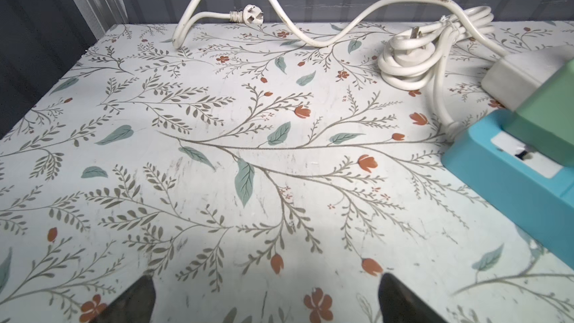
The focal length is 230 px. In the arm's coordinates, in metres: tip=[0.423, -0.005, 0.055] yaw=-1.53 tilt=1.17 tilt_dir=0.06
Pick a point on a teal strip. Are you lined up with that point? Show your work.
Teal strip: at (517, 173)
Spot straight below the gripper: (268, 307)
Gap right in the picture ~ 0.156 m
Gap up in the picture ~ 0.059 m
Picture right, in the arm's axes = (cos(yaw), sin(yaw)) = (cos(-1.53), sin(-1.53)) = (0.041, -0.999)
Picture up, in the arm's axes = (-sin(yaw), cos(yaw)) = (0.999, 0.041)
Move = gap right * picture right + gap up * picture up = 0.156 * (0.041, -0.999) + 0.059 * (0.999, 0.041) = (0.065, -0.153) m
Goal = tip + move = (0.423, -0.005) + (0.065, -0.153) = (0.488, -0.158) m
Length of the move = sqrt(0.065**2 + (-0.153)**2) = 0.166 m
Lined up (within 0.02 m)? 0.166 >= 0.02, so no
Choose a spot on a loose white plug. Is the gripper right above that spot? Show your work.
Loose white plug: at (247, 17)
Spot straight below the gripper: (268, 307)
Gap right in the picture ~ -0.024 m
Gap up in the picture ~ 0.351 m
Picture right, in the arm's axes = (cos(yaw), sin(yaw)) = (cos(-1.53), sin(-1.53)) = (0.041, -0.999)
Picture up, in the arm's axes = (-sin(yaw), cos(yaw)) = (0.999, 0.041)
Move = gap right * picture right + gap up * picture up = -0.024 * (0.041, -0.999) + 0.351 * (0.999, 0.041) = (0.350, 0.038) m
Goal = tip + move = (0.423, -0.005) + (0.350, 0.038) = (0.773, 0.033) m
Length of the move = sqrt(0.350**2 + 0.038**2) = 0.352 m
Lined up (within 0.02 m)? 0.352 >= 0.02, so no
